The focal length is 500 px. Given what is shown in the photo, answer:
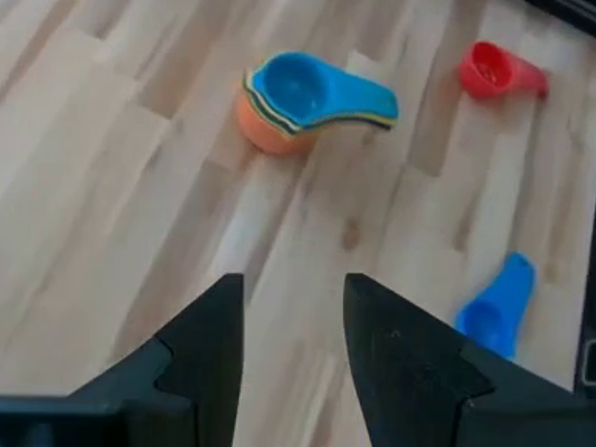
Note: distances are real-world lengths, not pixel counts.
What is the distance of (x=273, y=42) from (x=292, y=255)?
227 mm

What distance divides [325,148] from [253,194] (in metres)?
0.091

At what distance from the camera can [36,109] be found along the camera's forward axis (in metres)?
0.417

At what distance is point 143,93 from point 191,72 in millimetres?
53

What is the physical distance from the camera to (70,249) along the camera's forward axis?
392 mm

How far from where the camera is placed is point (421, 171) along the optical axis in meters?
0.524

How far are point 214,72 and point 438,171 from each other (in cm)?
24.9

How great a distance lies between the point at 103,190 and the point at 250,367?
19.3 cm

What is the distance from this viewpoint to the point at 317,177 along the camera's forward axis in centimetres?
48.4

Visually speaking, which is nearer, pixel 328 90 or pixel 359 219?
pixel 328 90

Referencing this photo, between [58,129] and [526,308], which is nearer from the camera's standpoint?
[58,129]

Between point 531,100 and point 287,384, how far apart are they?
0.438 metres

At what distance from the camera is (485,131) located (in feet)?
1.866

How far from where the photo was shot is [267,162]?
18.59 inches

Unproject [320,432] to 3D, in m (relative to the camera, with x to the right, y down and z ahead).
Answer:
(0.017, 0.168, 0.412)

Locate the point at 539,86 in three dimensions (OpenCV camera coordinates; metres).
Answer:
(0.282, -0.162, 0.609)

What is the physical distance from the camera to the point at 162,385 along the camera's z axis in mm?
60

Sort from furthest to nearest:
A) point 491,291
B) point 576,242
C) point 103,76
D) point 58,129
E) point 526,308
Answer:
point 576,242
point 526,308
point 491,291
point 103,76
point 58,129

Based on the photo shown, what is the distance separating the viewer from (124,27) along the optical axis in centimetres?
46.9

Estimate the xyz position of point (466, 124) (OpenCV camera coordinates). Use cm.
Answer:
(18.2, -10.8, 56.3)

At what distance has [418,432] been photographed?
0.073 meters

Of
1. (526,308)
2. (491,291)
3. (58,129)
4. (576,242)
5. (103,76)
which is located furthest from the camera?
(576,242)

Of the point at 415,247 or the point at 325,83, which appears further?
the point at 415,247
